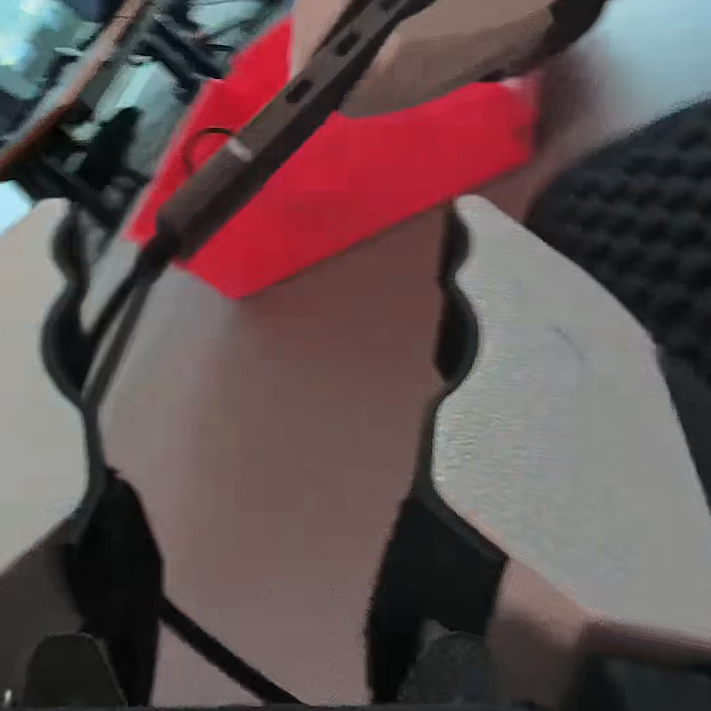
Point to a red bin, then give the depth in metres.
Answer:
(339, 179), 0.450 metres

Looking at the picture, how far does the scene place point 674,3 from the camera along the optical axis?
421 mm

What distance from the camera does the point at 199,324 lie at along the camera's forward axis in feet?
1.990

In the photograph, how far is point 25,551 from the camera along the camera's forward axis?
0.220ft

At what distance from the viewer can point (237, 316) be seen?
565mm

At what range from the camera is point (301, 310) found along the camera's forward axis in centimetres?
50.5

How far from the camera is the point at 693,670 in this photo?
6.7 cm

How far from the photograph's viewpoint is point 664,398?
0.295 feet

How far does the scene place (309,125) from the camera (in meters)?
0.166

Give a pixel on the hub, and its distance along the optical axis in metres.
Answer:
(301, 103), 0.160 metres
